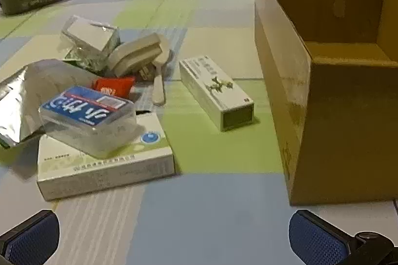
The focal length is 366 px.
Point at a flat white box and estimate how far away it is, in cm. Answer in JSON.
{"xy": [107, 166], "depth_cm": 30.5}
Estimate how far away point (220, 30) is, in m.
0.590
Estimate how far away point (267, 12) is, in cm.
36.5
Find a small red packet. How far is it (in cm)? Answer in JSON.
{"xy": [115, 84], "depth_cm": 42.4}
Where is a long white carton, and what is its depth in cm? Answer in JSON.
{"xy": [216, 93], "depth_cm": 38.6}
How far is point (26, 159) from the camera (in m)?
0.359
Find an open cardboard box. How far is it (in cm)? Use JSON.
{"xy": [386, 100], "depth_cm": 21.6}
